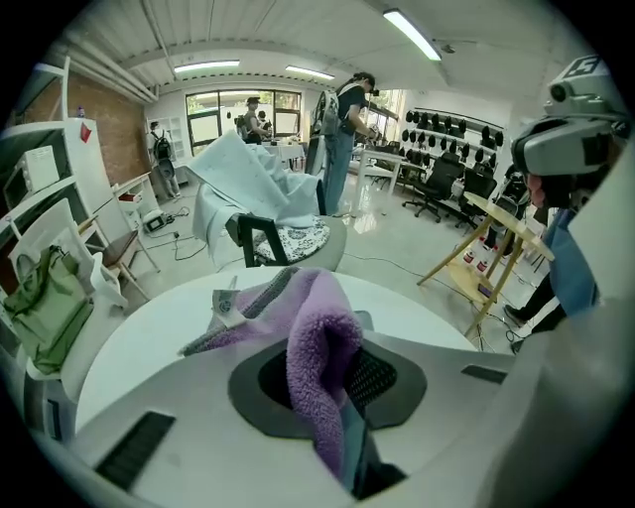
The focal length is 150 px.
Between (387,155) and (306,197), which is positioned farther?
(387,155)

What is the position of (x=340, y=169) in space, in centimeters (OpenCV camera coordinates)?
(21.1, -85.9, 140.8)

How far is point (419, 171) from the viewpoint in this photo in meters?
2.395

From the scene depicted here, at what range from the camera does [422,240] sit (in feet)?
4.981

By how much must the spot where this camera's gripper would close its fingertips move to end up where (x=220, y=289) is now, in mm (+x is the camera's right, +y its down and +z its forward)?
(-127, -10, 47)

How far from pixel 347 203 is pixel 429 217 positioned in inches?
52.36

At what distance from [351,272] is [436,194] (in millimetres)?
1937

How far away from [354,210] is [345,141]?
806mm

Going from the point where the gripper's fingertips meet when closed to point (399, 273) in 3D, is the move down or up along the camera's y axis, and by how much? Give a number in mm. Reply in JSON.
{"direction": "down", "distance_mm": 111}

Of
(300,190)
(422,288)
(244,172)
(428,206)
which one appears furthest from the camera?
(428,206)

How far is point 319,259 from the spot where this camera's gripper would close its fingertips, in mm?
416

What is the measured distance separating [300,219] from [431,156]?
3.326 m

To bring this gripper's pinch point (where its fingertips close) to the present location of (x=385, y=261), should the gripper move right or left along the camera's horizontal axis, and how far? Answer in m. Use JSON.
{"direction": "right", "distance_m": 0.553}

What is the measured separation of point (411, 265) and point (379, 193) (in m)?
1.952

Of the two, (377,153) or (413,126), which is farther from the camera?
(413,126)

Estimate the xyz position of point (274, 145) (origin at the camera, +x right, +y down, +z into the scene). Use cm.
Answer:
(-79.0, -185.9, 219.7)

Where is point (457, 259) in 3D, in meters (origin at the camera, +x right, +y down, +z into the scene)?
(0.950, 0.045, 0.819)

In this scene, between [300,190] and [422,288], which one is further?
[422,288]

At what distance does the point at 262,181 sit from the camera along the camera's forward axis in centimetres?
54.6

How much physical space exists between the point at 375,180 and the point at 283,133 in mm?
3307

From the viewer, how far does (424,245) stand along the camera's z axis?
1452mm

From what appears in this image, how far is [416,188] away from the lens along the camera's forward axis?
2.059 meters

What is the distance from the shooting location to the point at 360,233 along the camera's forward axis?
1.540m

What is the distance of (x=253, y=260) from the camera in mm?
494

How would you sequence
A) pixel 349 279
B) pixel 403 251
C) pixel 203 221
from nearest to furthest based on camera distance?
1. pixel 349 279
2. pixel 203 221
3. pixel 403 251

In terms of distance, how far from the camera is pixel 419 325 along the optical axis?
133mm

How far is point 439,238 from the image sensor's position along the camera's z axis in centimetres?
158.7
